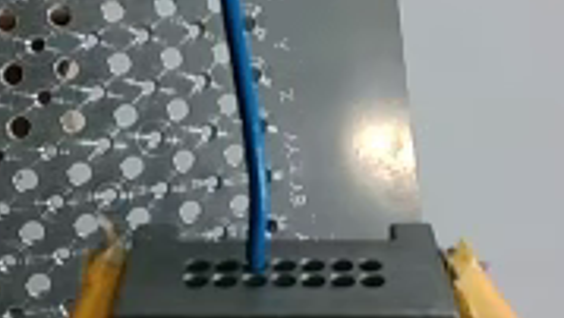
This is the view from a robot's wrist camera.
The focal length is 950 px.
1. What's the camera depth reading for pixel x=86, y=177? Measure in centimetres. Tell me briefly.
Around 35.9 cm.
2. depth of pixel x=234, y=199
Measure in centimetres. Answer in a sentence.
It's about 36.8 cm away.
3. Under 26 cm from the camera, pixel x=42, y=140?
no
